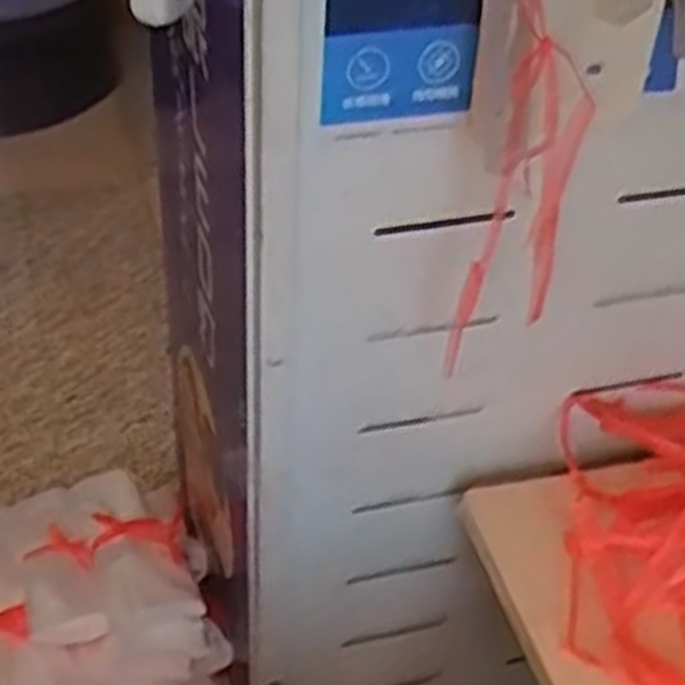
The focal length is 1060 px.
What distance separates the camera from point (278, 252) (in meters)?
0.589

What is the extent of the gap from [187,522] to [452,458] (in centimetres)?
37.1

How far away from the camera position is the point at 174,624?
0.879m

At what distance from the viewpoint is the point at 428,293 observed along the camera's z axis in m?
0.662

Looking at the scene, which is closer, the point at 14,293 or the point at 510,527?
the point at 510,527

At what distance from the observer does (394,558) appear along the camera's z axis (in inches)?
31.82

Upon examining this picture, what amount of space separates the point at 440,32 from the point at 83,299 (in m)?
1.087

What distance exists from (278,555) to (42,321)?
2.744ft

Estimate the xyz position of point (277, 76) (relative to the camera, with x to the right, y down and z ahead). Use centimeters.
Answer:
(-3.2, -13.3, 52.6)

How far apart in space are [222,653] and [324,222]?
478 mm

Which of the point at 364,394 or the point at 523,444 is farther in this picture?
the point at 523,444

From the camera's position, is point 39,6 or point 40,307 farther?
point 39,6

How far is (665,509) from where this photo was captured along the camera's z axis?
707 millimetres

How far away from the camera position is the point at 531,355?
71.4cm

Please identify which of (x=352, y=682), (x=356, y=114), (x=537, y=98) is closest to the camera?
(x=537, y=98)

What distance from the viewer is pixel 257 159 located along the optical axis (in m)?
0.547

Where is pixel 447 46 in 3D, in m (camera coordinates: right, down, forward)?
(0.055, -0.154, 0.550)

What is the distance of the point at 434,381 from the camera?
0.705 meters

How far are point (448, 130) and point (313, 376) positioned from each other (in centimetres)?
17.6

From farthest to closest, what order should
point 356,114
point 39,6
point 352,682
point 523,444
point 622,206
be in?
point 39,6, point 352,682, point 523,444, point 622,206, point 356,114

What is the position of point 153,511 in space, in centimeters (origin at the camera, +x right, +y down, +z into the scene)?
(-17.8, 15.9, 99.5)

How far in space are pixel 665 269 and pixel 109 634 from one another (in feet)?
1.762

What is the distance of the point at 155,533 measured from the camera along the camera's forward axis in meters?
0.975
